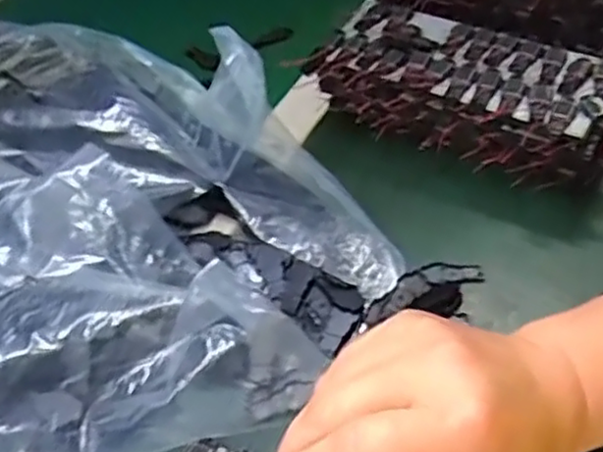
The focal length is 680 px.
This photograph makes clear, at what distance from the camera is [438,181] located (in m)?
0.472

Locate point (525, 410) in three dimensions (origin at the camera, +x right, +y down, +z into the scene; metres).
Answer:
(0.076, 0.063, 0.218)

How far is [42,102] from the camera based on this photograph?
1.458 ft

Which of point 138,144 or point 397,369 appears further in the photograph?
point 138,144

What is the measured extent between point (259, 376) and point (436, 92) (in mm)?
213

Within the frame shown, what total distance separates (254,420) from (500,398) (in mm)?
182

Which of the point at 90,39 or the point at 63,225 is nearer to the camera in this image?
the point at 63,225

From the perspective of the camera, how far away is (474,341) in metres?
0.240

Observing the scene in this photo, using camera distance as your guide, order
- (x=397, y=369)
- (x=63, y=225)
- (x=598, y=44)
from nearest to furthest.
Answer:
(x=397, y=369)
(x=63, y=225)
(x=598, y=44)

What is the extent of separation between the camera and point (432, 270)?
1.371 ft

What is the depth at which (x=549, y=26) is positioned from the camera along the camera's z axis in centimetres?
48.1

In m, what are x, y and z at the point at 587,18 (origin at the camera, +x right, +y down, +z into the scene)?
(0.202, -0.147, 0.458)

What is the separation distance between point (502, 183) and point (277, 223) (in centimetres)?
15.9

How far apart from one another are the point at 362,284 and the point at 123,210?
15.0 cm

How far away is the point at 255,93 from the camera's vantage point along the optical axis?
410 mm

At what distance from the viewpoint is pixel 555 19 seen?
472 mm

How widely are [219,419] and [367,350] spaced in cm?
15.4

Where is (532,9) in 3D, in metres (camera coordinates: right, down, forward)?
(0.168, -0.158, 0.477)

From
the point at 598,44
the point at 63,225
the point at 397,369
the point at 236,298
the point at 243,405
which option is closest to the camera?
the point at 397,369

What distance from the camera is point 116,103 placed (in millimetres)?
444

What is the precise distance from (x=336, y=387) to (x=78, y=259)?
0.475ft

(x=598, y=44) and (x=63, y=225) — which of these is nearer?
(x=63, y=225)

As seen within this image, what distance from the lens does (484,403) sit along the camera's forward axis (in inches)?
8.25
